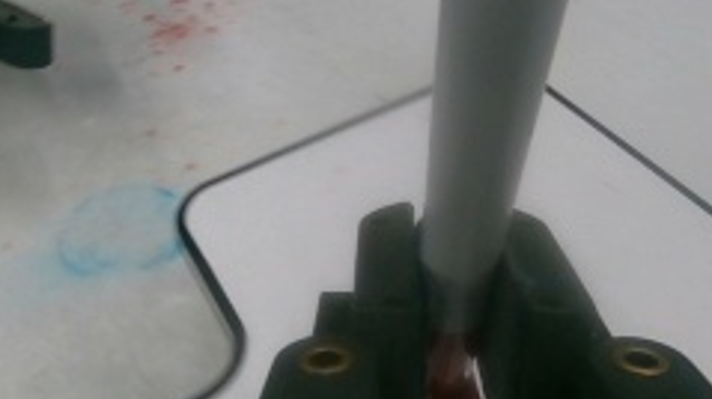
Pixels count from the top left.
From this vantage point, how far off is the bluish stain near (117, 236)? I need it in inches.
9.1 inches.

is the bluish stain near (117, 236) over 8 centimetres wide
Nope.

